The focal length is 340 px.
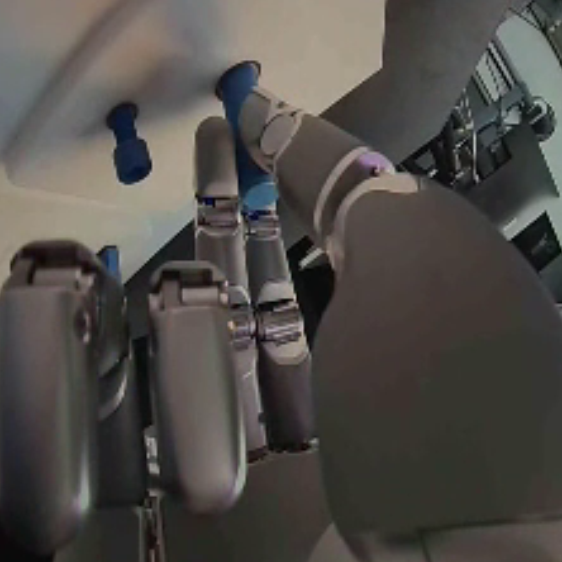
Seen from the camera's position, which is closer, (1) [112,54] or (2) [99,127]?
(1) [112,54]

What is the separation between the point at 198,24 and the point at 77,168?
66 mm

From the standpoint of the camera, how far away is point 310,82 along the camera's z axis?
177 mm

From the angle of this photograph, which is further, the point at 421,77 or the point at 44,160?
the point at 421,77

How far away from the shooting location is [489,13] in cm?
22.0

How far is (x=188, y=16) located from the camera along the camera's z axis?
0.092 metres

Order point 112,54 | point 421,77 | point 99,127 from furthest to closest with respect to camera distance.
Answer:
1. point 421,77
2. point 99,127
3. point 112,54

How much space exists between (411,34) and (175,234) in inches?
8.21

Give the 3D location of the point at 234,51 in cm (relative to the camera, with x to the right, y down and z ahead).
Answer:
(-2.0, -7.0, 11.8)

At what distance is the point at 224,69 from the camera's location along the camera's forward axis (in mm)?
123

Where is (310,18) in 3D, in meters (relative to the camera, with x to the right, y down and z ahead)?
(0.011, -0.092, 0.130)

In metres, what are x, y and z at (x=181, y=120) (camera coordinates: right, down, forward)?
(-0.044, -0.054, 0.136)

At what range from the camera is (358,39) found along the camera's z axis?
0.166 meters

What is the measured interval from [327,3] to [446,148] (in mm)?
672

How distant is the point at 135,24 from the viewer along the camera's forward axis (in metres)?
0.083

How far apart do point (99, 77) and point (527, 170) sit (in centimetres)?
167.1

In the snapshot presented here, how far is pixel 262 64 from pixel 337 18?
0.043m

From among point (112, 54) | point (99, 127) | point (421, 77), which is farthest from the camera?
point (421, 77)

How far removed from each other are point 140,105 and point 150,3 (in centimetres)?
3.7

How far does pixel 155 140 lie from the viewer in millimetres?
136

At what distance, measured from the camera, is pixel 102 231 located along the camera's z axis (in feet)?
0.563

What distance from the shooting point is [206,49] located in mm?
109
